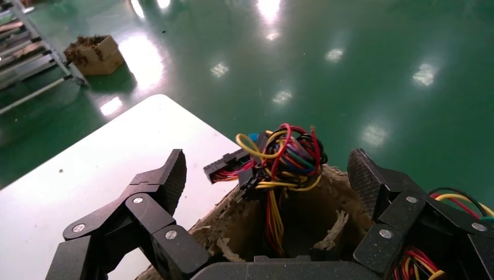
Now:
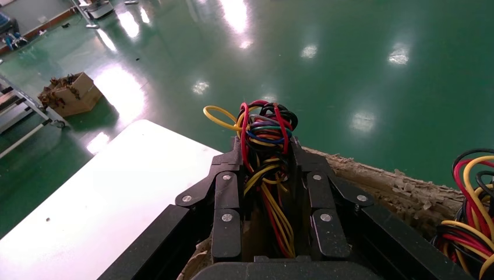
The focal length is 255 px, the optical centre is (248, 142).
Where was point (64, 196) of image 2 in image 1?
[77, 152]
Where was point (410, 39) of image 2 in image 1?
[438, 62]
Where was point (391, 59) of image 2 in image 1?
[415, 78]
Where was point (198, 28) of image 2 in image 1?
[229, 11]
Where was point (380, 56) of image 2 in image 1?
[404, 73]
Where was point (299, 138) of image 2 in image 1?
hidden
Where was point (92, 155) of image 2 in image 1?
[105, 118]
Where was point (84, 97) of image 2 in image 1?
[107, 60]
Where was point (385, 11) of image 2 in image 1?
[420, 29]
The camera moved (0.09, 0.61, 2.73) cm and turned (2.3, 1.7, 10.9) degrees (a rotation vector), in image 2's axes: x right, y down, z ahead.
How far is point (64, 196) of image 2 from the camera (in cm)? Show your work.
Match in image 1: (77, 152)
Lens distortion: small
Without the rotation = (77, 152) rotated by (-2.3, -1.7, -10.9) degrees = (71, 196)
Disparity in x = 71 - 64 = 7 px, too small to triangulate
Estimated depth ≈ 65.4 cm
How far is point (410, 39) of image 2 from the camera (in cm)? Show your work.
Match in image 1: (438, 62)
Lens distortion: small
Without the rotation = (438, 62) rotated by (-2.3, -1.7, -10.9) degrees = (407, 42)
Disparity in x = 407 - 410 = -3 px, too small to triangulate
Estimated depth ≈ 175.0 cm
